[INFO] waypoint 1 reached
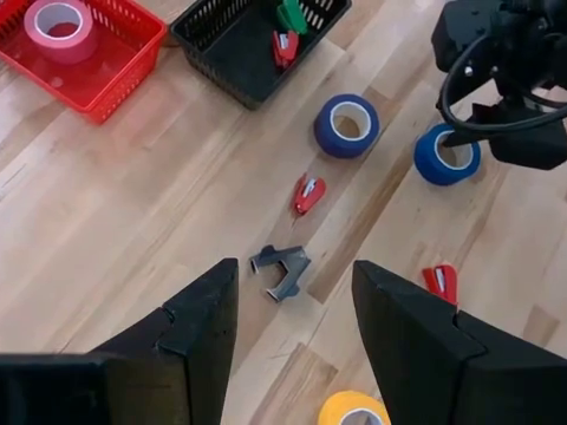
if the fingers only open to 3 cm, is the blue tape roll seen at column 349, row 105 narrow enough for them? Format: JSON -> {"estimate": false}
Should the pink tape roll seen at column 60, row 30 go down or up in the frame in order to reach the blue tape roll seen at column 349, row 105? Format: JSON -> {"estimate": "down"}
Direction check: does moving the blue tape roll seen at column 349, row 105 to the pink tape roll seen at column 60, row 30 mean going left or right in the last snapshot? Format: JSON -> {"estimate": "left"}
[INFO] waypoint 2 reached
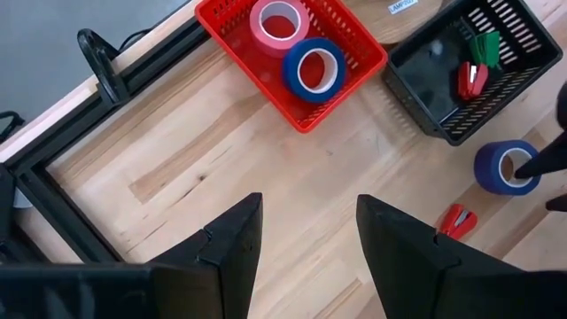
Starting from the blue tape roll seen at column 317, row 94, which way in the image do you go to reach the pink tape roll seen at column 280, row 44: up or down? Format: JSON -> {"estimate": "up"}
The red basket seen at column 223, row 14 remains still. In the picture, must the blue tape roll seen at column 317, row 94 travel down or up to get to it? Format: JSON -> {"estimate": "up"}
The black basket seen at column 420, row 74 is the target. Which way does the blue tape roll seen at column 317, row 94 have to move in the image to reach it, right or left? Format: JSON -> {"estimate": "right"}
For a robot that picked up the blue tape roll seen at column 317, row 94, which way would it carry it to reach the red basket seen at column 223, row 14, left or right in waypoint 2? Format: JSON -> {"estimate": "left"}
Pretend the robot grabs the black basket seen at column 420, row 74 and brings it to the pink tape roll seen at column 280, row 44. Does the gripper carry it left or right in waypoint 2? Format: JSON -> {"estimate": "left"}
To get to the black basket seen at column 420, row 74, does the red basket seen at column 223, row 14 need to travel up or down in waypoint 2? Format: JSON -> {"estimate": "down"}
